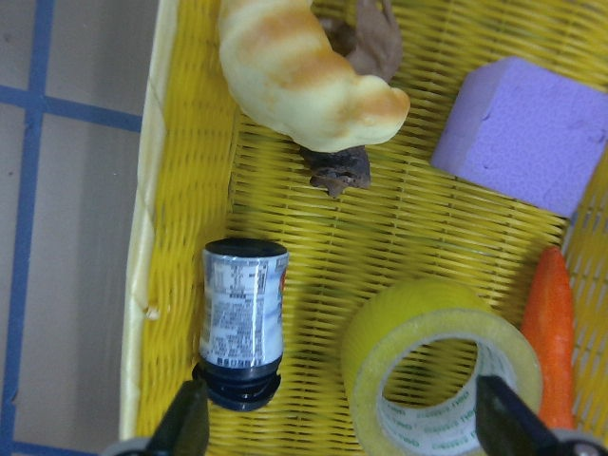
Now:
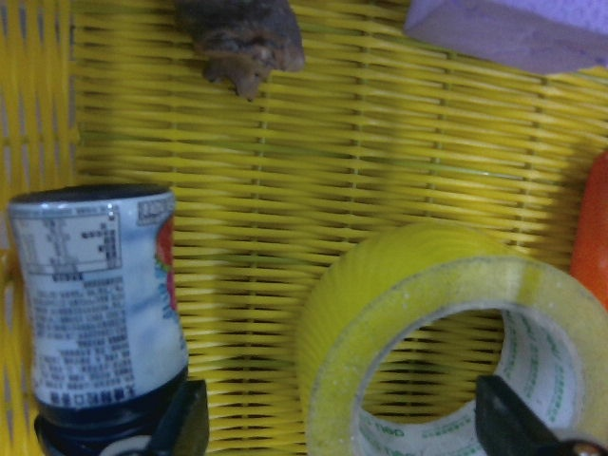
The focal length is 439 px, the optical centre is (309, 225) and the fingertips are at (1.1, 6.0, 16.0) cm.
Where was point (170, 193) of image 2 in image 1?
[287, 251]
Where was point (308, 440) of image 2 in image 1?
[350, 403]
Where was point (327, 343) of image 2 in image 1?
[366, 347]
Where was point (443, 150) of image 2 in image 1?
[447, 234]
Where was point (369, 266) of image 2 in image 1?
[395, 304]
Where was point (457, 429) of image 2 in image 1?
[440, 414]
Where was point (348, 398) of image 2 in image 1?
[377, 380]
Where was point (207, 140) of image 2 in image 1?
[304, 215]
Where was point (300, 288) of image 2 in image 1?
[348, 311]
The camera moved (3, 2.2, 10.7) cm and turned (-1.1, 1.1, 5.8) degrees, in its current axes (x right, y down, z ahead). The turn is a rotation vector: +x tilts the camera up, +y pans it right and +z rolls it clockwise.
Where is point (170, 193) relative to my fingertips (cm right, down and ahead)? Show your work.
Match in image 1: (287, 251)
Lens distortion: small
Corrected for the turn = (287, 251) rotated by (1.1, -1.1, -5.8) degrees = (281, 245)
Shift in x = 281 − 170 = 111 px
Pixels from centre = 281 − 309 = -28 px
Depth = (focal length × move right − pixels from centre × move ahead) / shift = (439 × 3 − (-28) × 10.7) / 111 = (1317 − (-299.6)) / 111 = 1616.6 / 111 = 14.6 cm
Right of the camera = (x − centre x) × depth / focal length = (170 − 309) × 14.6 / 439 = -4.6 cm
Down from the camera = (y − centre y) × depth / focal length = (193 − 225) × 14.6 / 439 = -1.1 cm
Offset = (right, down, depth) − fingertips = (-4.6, -1.1, 14.6) − (1.1, 6.0, 16.0) = (-5.7, -7.1, -1.4) cm
Is that point where the fingertips would close? no
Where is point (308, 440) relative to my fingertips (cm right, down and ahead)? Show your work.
Match in image 1: (350, 403)
Lens distortion: small
Corrected for the turn = (350, 403) rotated by (1.1, -1.1, -5.8) degrees = (358, 388)
Shift in y = 388 − 440 = -52 px
Pixels from centre = 388 − 225 = 163 px
Depth = (focal length × move down − pixels from centre × move ahead) / shift = (439 × 2.2 − 163 × 10.7) / (-52) = (965.8 − 1744.1) / (-52) = -778.3 / (-52) = 15.0 cm
Right of the camera = (x − centre x) × depth / focal length = (308 − 309) × 15.0 / 439 = 0.0 cm
Down from the camera = (y − centre y) × depth / focal length = (440 − 225) × 15.0 / 439 = 7.3 cm
Offset = (right, down, depth) − fingertips = (0.0, 7.3, 15.0) − (1.1, 6.0, 16.0) = (-1.1, 1.3, -1.0) cm
Is that point where the fingertips would close? maybe
